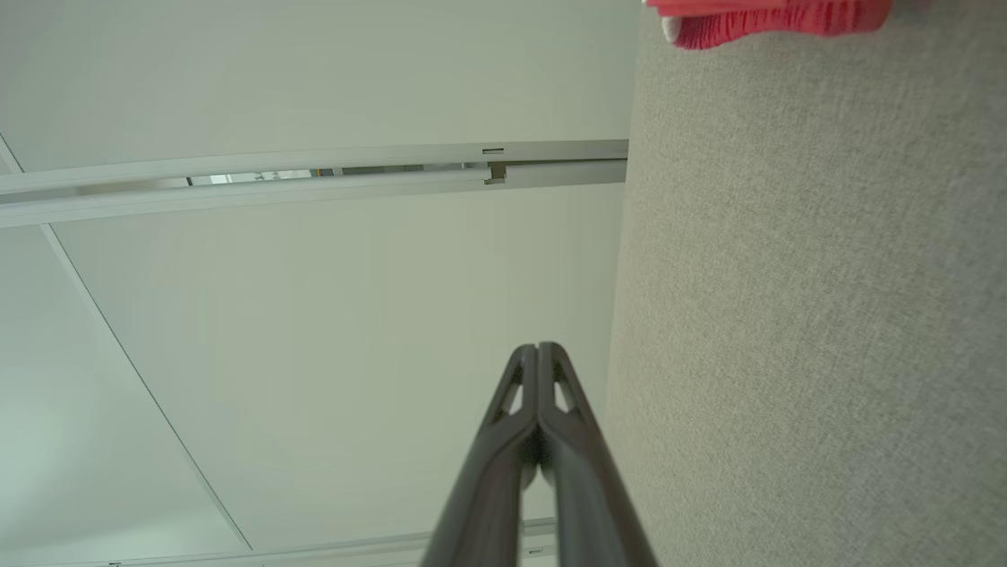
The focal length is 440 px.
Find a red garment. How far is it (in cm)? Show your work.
Pixel: (712, 25)
Endpoints: (681, 24), (882, 24)
Size in the image = 882 - 681 = 201 px
Actual size ~ 7.1 cm
Distance = focal length * actual size / size in the image = 440 * 7.1 / 201 = 15.5 cm
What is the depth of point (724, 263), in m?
0.239
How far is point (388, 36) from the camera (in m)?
0.633
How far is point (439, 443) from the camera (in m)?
1.048
